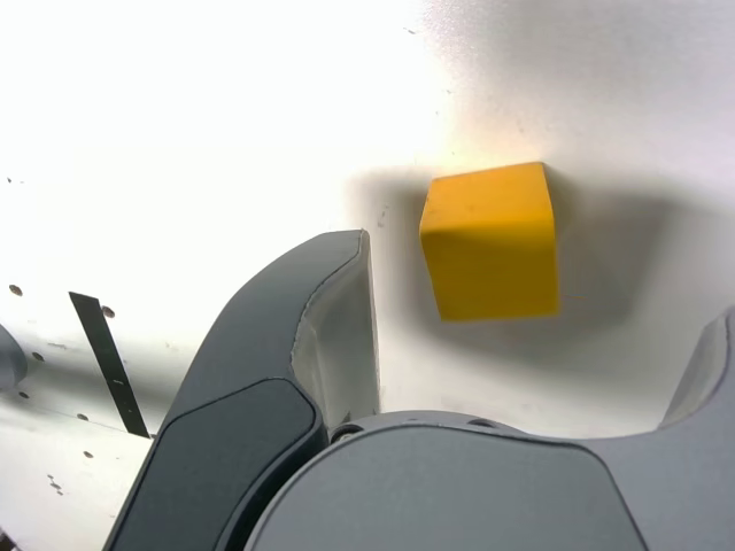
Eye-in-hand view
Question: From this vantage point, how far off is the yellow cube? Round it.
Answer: 14 cm

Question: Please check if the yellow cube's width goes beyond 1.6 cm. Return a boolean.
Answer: True

